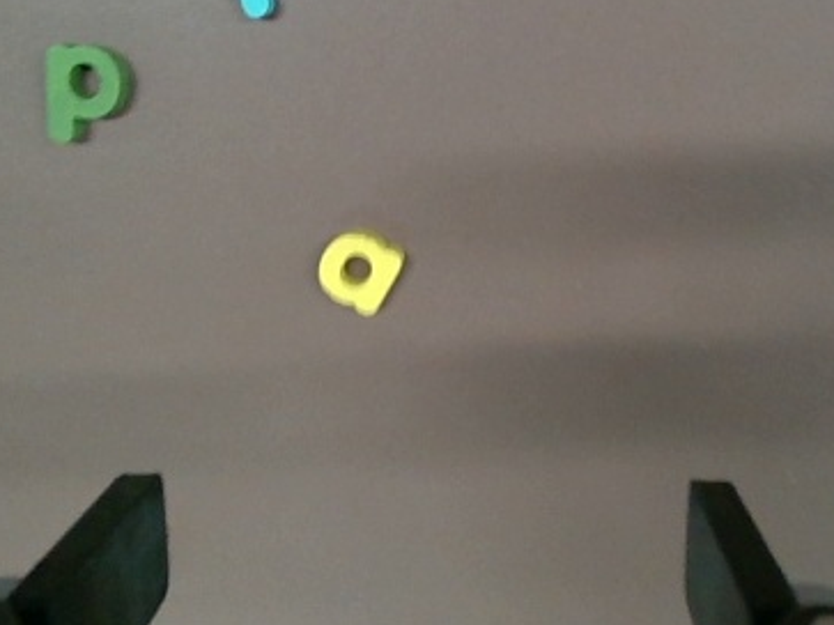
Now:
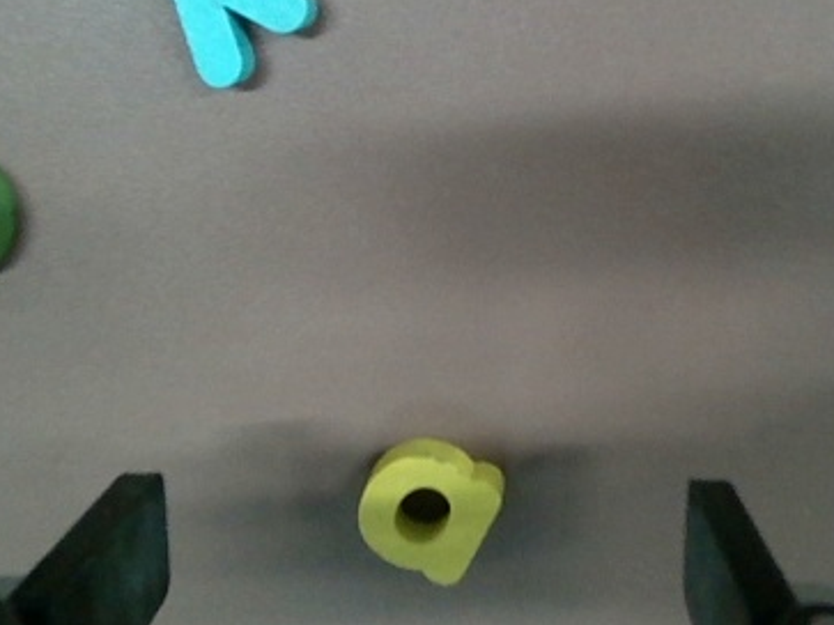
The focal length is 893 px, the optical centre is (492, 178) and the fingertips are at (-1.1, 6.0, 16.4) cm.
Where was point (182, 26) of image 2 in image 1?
out of view
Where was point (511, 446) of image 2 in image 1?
[409, 238]
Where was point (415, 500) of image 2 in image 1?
[352, 262]
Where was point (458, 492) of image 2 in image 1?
[377, 259]
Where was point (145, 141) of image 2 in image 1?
[209, 46]
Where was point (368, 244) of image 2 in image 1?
[333, 113]
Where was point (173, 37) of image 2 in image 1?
out of view
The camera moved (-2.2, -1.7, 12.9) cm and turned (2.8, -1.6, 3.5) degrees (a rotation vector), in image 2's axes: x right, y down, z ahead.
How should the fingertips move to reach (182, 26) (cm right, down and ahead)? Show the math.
Same point in image 1: out of view, so can't triangulate
Depth by eye ≈ 15.6 cm
Right of the camera = (x - centre x) × depth / focal length = (182 - 492) × 15.6 / 893 = -5.4 cm
Down from the camera = (y - centre y) × depth / focal length = (26 - 178) × 15.6 / 893 = -2.7 cm
Offset = (right, down, depth) - fingertips = (-5.4, -2.7, 15.6) - (-1.1, 6.0, 16.4) = (-4.3, -8.7, -0.8) cm
Between the fingers? no
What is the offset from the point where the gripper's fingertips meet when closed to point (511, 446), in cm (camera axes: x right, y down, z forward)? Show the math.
Same point in image 1: (409, 238)
Lens distortion: small
Without the rotation = (409, 238) rotated by (-2.8, 1.6, -3.5) degrees = (439, 286)
Parallax in y = 286 - 446 = -160 px
Pixels from centre = 286 - 178 = 108 px
Depth = (focal length × move down - pixels from centre × move ahead) / parallax = (893 × (-1.7) - 108 × 12.9) / (-160) = (-1518.1 - 1393.2) / (-160) = -2911.3 / (-160) = 18.2 cm
Right of the camera = (x - centre x) × depth / focal length = (511 - 492) × 18.2 / 893 = 0.4 cm
Down from the camera = (y - centre y) × depth / focal length = (446 - 178) × 18.2 / 893 = 5.5 cm
Offset = (right, down, depth) - fingertips = (0.4, 5.5, 18.2) - (-1.1, 6.0, 16.4) = (1.5, -0.5, 1.8) cm
Between the fingers? no
